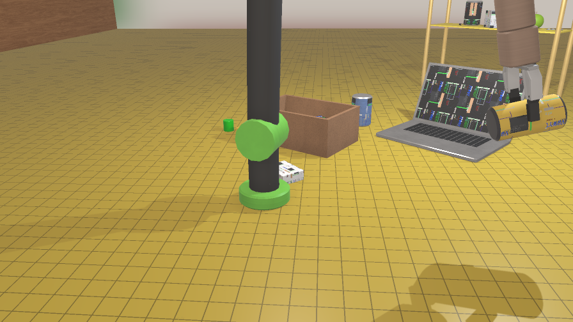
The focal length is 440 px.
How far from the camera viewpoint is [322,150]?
1.340m

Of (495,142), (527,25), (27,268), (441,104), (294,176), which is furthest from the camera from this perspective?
(441,104)

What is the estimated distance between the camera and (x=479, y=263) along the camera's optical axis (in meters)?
0.825

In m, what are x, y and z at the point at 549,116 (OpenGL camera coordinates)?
(0.474, 0.080, -0.800)

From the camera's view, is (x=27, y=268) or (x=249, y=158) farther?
(x=249, y=158)

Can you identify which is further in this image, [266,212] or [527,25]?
[266,212]

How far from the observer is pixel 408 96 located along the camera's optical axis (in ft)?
6.861

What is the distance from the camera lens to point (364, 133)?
5.139 feet

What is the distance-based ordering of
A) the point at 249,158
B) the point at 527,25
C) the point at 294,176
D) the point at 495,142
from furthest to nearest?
the point at 495,142 → the point at 294,176 → the point at 249,158 → the point at 527,25

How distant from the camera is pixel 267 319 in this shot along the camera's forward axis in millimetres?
690

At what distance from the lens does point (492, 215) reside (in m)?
0.997

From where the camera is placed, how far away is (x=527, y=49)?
770 mm

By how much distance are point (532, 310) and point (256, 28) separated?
0.707 metres

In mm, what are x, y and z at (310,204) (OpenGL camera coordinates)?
(57, -103, -1057)

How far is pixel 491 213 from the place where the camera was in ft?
3.306

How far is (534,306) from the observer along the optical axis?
0.712 meters

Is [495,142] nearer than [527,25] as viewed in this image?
No

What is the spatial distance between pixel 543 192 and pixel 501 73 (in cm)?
53.0

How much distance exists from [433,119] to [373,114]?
0.262 metres

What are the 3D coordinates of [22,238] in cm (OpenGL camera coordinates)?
(-54.7, -16.1, -92.1)

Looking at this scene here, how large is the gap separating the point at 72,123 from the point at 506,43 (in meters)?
1.524

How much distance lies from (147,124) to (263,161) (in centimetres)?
83.7

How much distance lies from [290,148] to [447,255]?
673 mm
